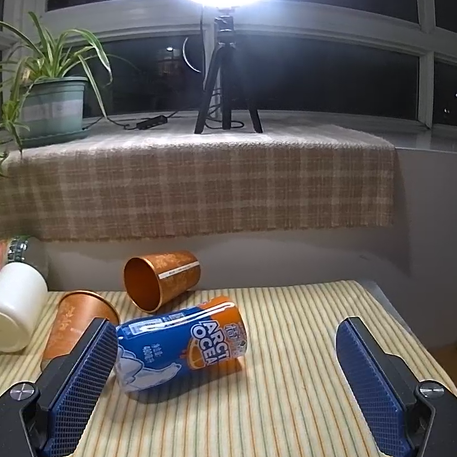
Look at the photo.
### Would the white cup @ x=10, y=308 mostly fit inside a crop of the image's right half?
no

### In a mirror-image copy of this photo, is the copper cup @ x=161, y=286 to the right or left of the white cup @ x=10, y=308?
left

